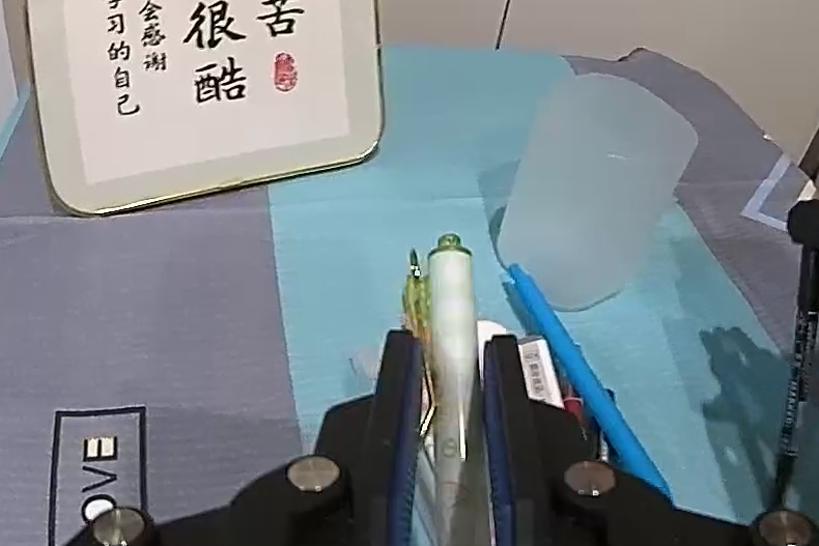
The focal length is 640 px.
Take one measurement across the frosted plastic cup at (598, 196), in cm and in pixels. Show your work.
Actual size ≈ 7.3 cm
Edge pixels: (517, 166), (662, 220)
Apparent size = √((662 - 517)² + (220 - 166)²) = 155 px
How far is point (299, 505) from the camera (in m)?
0.07
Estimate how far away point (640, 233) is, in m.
0.29
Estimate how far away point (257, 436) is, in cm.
22.5
